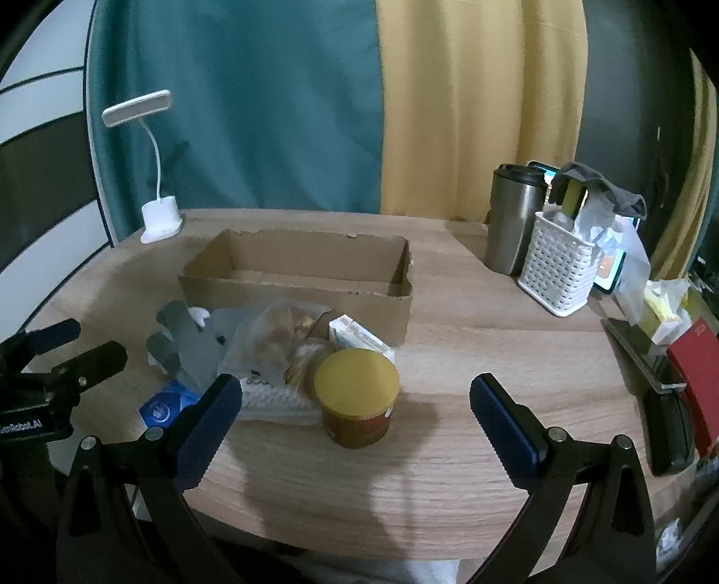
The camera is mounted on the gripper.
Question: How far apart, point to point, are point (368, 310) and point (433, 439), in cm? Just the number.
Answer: 12.6

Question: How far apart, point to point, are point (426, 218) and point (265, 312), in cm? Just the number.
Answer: 46.7

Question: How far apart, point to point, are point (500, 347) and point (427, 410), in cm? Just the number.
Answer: 12.0

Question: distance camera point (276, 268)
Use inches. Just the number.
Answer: 15.0

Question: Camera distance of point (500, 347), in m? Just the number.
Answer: 0.274

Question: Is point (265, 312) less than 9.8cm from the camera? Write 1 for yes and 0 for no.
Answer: 0

